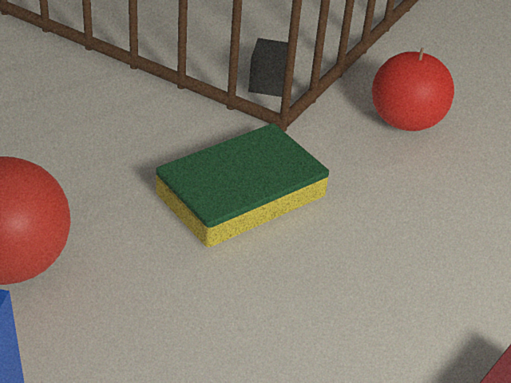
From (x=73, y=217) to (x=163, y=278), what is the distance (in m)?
0.086

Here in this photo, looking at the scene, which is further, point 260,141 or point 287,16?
point 287,16

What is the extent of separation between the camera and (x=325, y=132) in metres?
0.709

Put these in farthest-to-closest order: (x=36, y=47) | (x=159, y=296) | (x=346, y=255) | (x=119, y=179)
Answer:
(x=36, y=47)
(x=119, y=179)
(x=346, y=255)
(x=159, y=296)

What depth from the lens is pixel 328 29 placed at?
2.731 feet

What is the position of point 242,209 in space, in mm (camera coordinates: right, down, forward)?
(-9, 12, 594)

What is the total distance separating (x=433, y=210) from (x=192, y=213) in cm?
18.0

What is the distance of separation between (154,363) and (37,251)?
97 millimetres

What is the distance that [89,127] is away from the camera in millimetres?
691

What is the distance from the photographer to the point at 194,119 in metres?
0.709

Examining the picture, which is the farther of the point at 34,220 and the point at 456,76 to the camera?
the point at 456,76

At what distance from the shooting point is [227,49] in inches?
31.20

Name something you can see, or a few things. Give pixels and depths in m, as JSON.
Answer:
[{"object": "sponge", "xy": [240, 183], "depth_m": 0.613}]

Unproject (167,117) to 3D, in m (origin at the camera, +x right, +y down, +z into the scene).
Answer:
(-0.071, -0.060, 0.708)

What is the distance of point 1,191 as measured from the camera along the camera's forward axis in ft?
1.697

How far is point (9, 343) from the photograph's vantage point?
341mm

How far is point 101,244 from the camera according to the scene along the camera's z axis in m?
0.593

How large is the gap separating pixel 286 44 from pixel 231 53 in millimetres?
73
